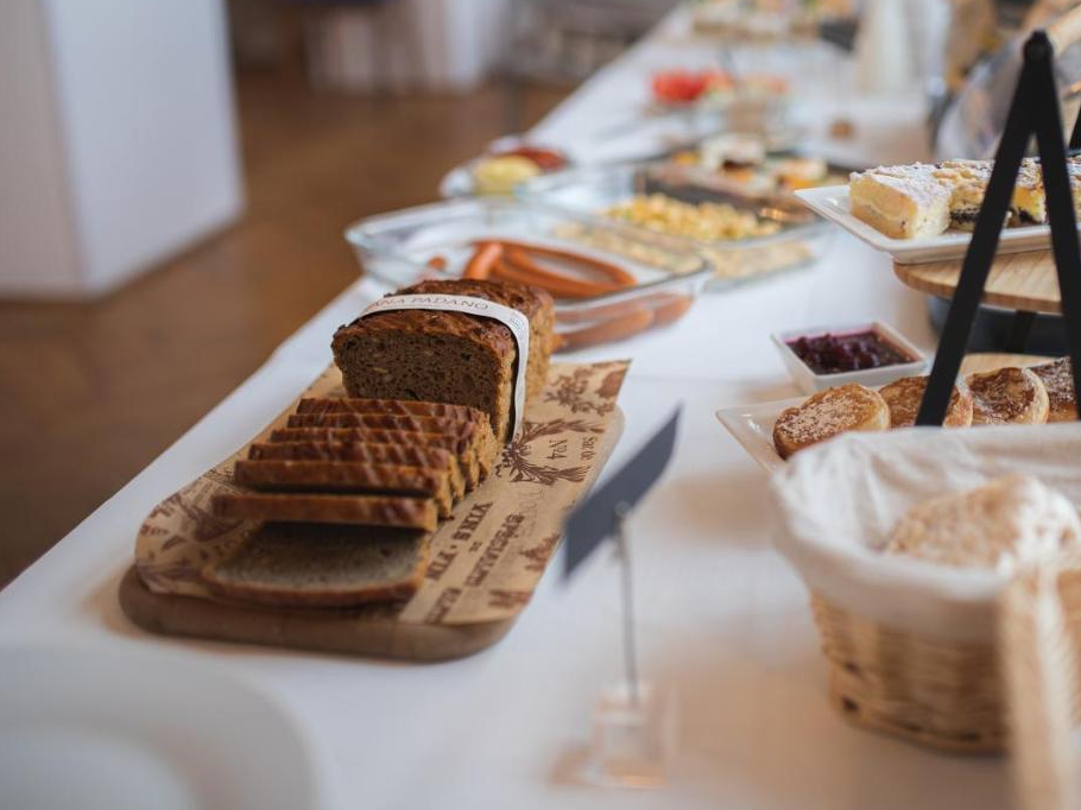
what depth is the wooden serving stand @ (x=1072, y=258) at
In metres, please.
0.985
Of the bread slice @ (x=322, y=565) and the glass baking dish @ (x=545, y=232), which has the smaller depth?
bread slice
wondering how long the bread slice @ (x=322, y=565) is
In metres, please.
0.115
